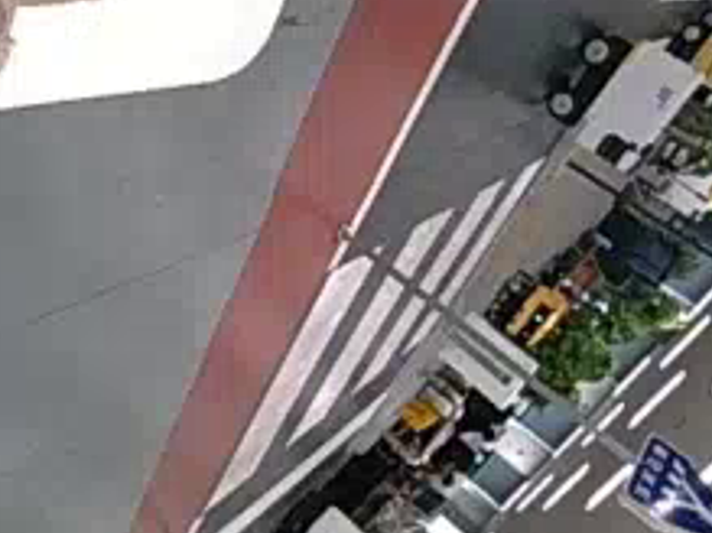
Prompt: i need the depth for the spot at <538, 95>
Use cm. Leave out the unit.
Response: 483

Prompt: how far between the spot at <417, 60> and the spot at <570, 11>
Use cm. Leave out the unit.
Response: 178

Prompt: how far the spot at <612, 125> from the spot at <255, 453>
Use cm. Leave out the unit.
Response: 317

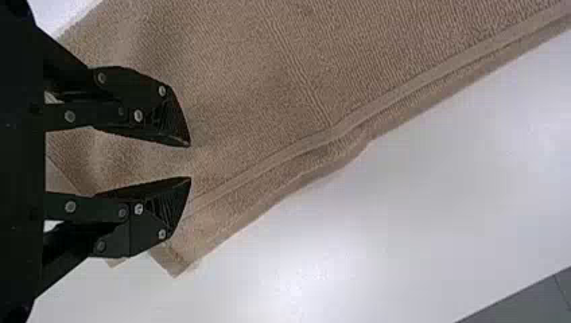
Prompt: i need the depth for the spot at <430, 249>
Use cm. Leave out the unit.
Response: 25

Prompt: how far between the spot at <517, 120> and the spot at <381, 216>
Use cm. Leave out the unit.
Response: 13

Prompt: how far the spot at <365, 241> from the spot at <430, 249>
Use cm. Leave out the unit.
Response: 6

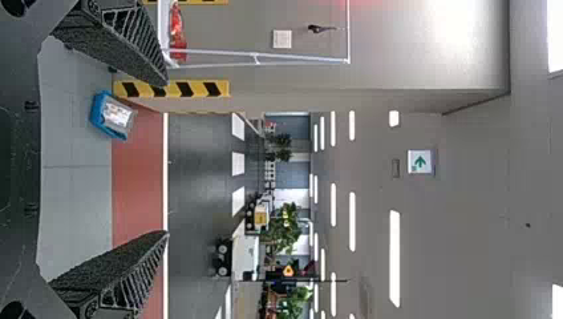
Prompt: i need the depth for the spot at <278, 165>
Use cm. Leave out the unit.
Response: 1390

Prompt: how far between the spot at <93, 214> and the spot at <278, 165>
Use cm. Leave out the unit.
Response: 1220

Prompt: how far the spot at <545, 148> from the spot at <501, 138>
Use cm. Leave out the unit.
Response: 34

